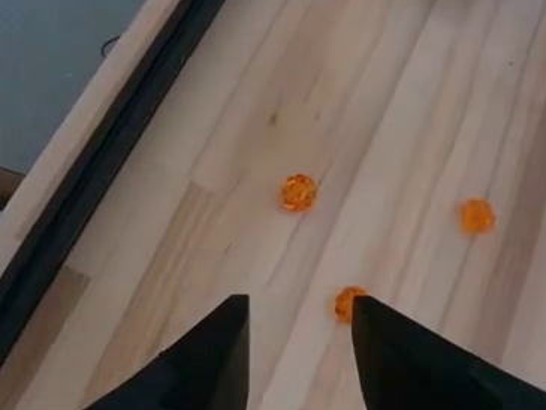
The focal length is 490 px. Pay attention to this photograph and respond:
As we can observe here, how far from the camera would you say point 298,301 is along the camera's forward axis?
291 millimetres

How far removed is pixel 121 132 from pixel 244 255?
0.099m

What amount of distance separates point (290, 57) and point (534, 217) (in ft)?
0.693

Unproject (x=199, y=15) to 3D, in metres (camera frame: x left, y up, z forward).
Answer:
(0.046, 0.117, 0.308)

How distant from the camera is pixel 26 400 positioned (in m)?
0.238

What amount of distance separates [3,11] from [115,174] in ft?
2.862

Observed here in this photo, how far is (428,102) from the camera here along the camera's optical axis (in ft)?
1.165

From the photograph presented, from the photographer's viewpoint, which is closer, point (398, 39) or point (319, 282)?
point (319, 282)

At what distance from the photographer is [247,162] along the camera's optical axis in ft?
0.998

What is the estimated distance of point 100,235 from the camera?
269mm

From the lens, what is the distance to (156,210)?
0.281 m

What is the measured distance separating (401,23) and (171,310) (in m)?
0.264

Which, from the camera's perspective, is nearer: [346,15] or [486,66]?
[346,15]

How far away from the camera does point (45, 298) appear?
253mm

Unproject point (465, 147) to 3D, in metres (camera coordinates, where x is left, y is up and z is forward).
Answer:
(-0.139, 0.041, 0.354)

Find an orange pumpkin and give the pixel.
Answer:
[349,304]

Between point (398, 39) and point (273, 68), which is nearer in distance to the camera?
point (273, 68)

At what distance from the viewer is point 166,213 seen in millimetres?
282
